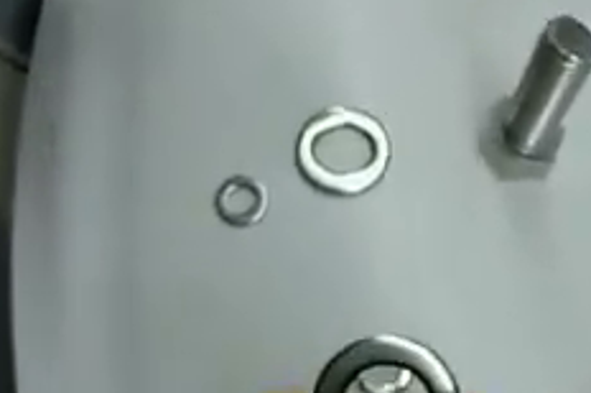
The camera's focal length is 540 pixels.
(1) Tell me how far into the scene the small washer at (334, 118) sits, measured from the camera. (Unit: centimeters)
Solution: 21.1 cm.
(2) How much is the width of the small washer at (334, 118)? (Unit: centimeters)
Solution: 3.5 cm.
